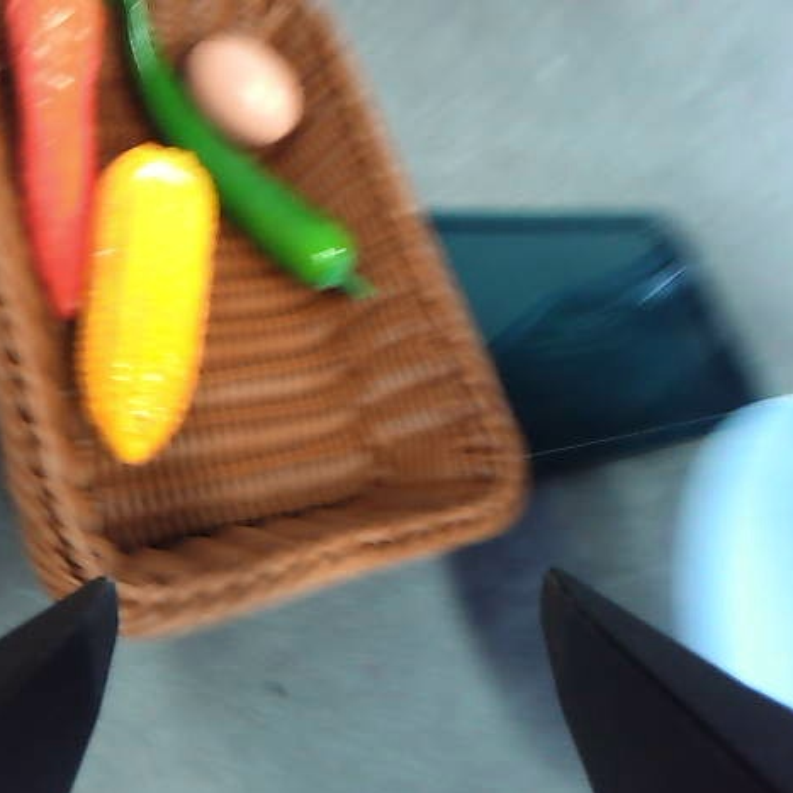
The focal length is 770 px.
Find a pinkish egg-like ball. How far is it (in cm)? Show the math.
Position in the image: (243, 87)
Edge pixels: (201, 41), (291, 131)
Apparent size = sqrt((291 - 201)**2 + (131 - 41)**2) = 127 px
Actual size ~ 6.0 cm
Distance = focal length * actual size / apparent size = 770 * 6.0 / 127 = 36.4 cm
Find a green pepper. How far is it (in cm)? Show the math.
Position in the image: (243, 179)
Edge pixels: (124, 38), (349, 295)
Apparent size = sqrt((349 - 124)**2 + (295 - 38)**2) = 342 px
Actual size ~ 15.6 cm
Distance = focal length * actual size / apparent size = 770 * 15.6 / 342 = 35.1 cm
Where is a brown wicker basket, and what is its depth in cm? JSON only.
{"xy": [337, 510], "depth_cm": 33.3}
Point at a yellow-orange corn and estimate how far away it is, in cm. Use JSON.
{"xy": [145, 298], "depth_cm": 29.2}
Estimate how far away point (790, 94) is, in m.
0.76
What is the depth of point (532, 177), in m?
0.52
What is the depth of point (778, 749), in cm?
7.3
